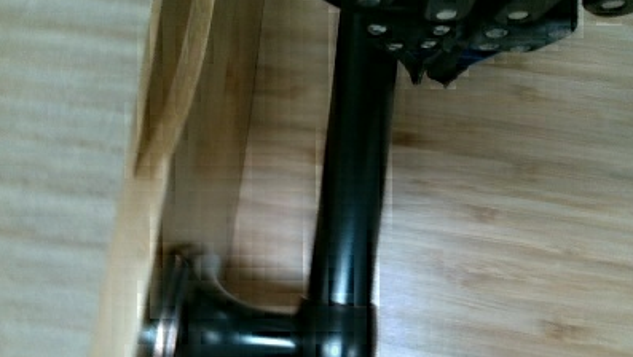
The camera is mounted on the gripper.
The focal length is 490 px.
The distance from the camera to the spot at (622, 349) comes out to 0.203m.
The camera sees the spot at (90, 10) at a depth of 0.232m.
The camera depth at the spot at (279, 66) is 0.231m.
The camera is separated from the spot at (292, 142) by 0.225m.
